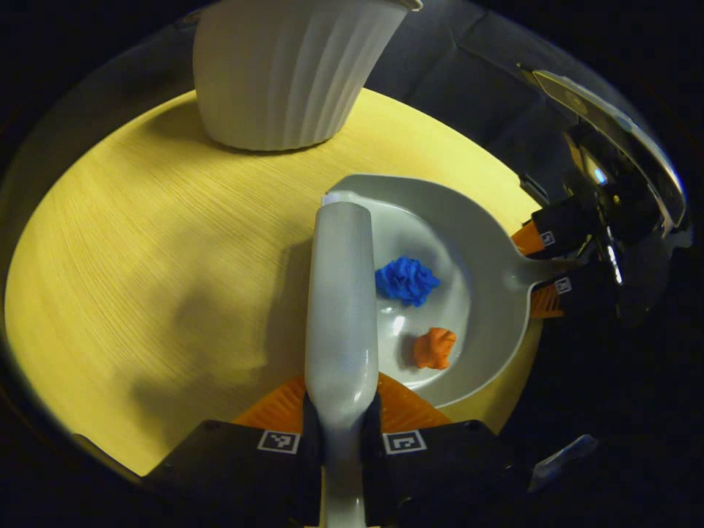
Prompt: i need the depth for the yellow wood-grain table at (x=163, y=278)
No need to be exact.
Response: 16 cm

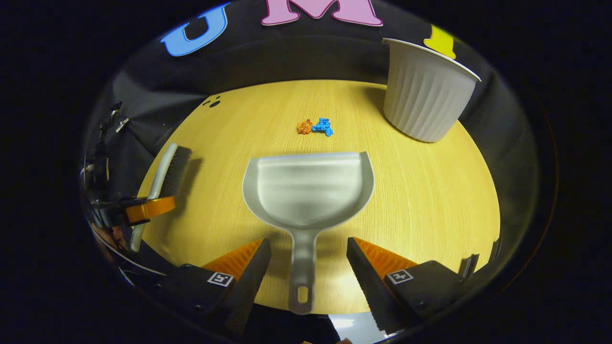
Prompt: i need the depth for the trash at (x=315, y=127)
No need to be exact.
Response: 30 cm

